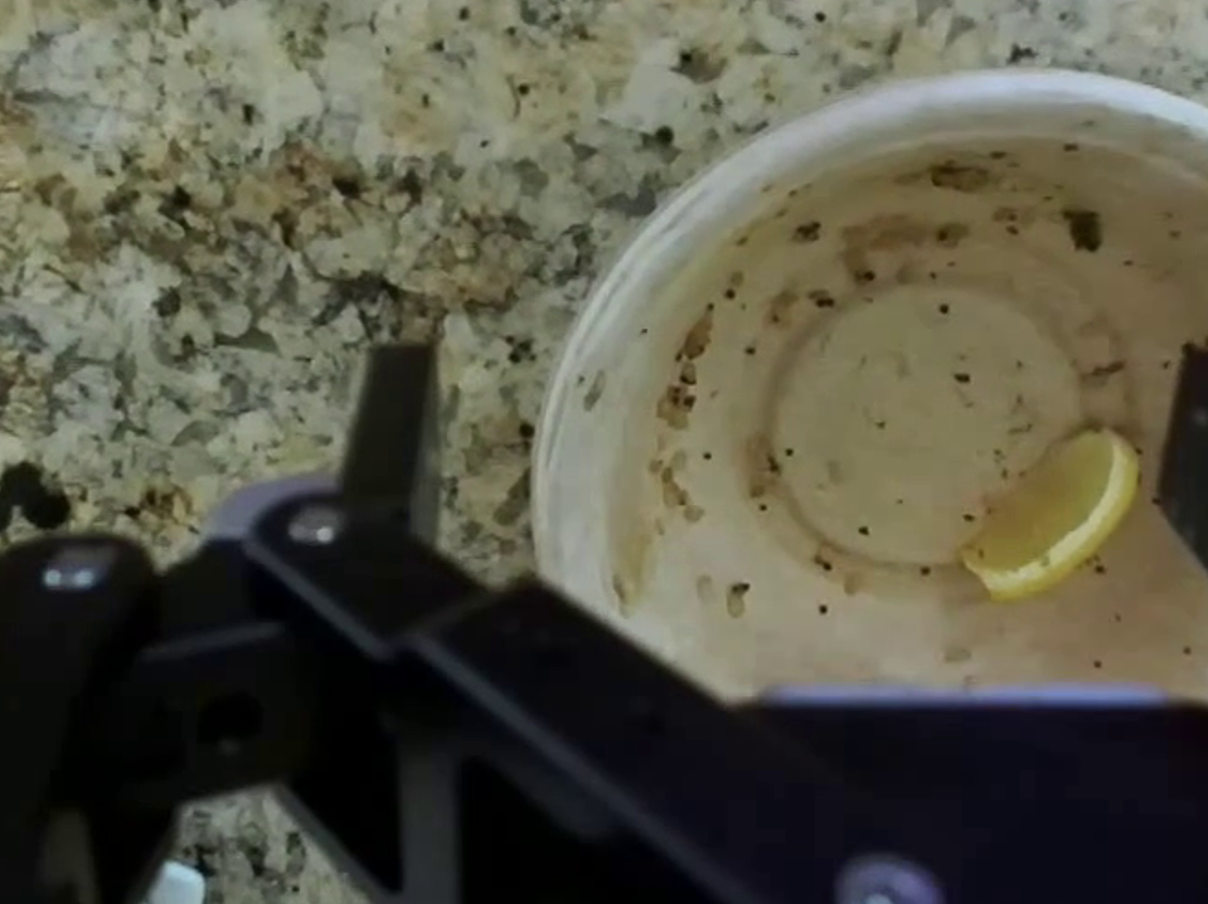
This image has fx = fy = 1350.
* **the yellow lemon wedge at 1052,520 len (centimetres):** 5.4
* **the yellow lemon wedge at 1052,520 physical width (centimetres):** 2.6
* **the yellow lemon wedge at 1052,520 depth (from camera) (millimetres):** 357
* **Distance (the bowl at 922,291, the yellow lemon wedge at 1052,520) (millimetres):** 70
